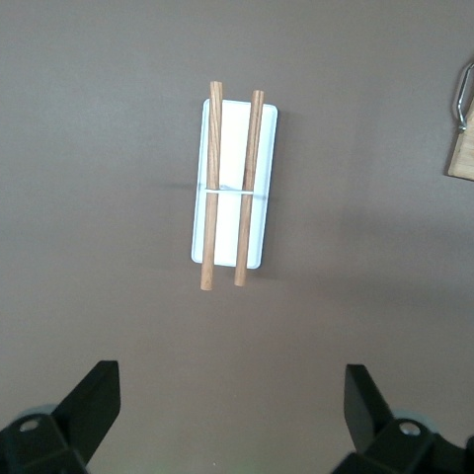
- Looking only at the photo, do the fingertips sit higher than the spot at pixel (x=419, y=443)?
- Yes.
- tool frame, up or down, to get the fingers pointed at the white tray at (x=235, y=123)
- It's up in the gripper's frame.
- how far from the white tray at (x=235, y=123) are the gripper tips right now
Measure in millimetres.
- Estimated at 427 millimetres.
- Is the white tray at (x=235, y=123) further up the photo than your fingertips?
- Yes.
